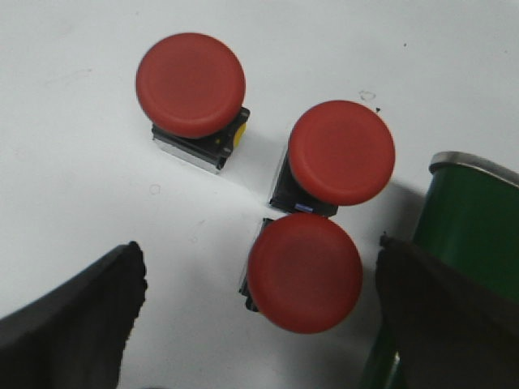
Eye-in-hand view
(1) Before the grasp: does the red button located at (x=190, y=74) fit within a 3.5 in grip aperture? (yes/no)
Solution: Yes
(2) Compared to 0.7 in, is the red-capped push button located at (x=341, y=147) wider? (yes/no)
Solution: Yes
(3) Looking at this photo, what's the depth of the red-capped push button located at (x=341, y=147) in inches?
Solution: 5.5 in
